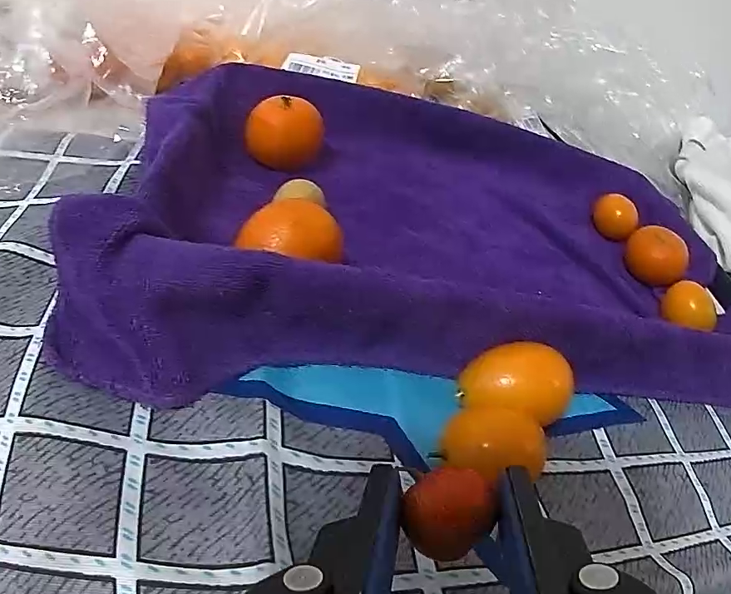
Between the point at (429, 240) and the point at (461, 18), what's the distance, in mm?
272
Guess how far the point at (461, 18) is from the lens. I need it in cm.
40.2
